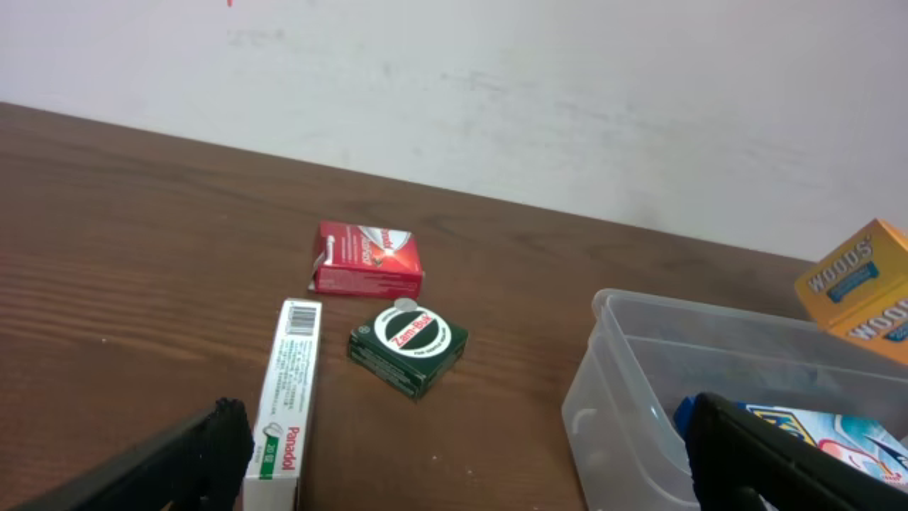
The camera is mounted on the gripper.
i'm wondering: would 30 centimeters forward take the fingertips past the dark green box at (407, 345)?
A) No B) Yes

B)

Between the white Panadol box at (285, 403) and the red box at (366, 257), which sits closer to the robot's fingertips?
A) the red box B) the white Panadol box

B)

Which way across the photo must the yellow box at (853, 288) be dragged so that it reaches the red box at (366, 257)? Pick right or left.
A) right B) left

B)

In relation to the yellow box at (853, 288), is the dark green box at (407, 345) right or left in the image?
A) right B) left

B)

